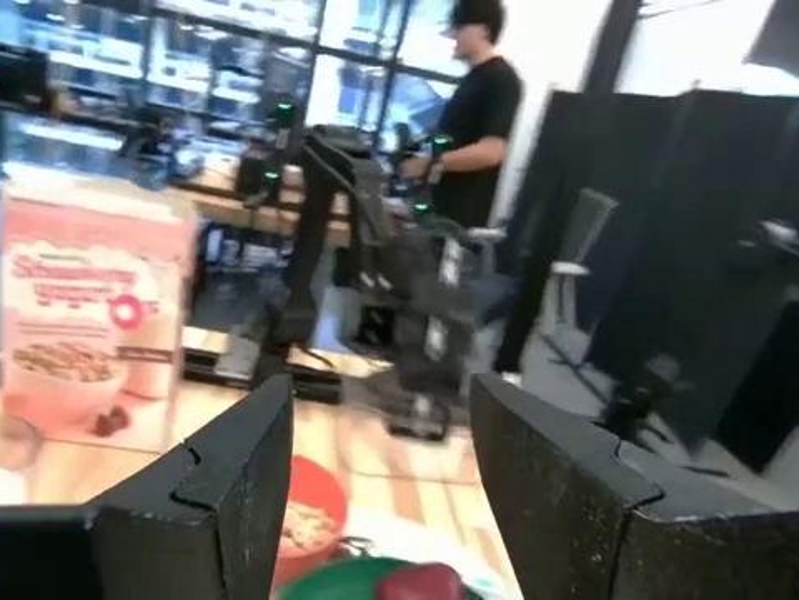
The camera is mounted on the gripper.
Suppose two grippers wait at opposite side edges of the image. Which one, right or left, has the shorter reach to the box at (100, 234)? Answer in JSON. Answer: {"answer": "left"}
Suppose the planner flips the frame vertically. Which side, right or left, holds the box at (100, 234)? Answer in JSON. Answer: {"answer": "left"}
